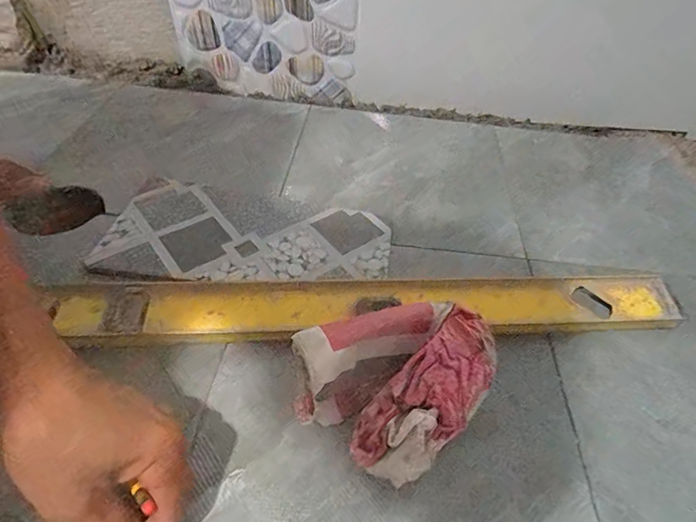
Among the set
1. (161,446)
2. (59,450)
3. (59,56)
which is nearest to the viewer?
(59,450)

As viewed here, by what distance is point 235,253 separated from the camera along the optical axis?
44.2cm

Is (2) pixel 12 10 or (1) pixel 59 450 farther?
(2) pixel 12 10

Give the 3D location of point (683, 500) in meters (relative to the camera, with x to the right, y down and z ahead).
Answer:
(0.252, 0.180, 0.301)

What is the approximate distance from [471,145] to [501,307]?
32.9 cm

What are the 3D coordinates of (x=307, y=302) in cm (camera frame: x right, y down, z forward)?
(-3.6, 3.8, 39.0)

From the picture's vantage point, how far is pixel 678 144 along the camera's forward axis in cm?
71.6

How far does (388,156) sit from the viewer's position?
1.975ft

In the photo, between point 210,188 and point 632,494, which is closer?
point 632,494

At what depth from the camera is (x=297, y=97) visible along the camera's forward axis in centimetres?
75.5

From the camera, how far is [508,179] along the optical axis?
594 millimetres

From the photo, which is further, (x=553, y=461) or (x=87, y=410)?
(x=553, y=461)

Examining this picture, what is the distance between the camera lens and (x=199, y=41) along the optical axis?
0.706 meters

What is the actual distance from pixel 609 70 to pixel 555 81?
14.3 centimetres

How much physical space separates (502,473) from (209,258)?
13.00 inches

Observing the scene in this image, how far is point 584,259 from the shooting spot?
0.474 meters

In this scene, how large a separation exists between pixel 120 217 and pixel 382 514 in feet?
1.307

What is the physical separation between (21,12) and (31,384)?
2.553ft

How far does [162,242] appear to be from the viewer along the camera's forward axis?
0.448 meters

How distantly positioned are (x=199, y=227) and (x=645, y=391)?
0.466 metres

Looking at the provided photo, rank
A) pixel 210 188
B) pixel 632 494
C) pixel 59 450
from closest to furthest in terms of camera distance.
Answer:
1. pixel 59 450
2. pixel 632 494
3. pixel 210 188

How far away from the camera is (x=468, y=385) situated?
0.278 meters

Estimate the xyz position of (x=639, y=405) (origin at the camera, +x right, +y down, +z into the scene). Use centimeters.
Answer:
(25.3, 12.5, 35.0)
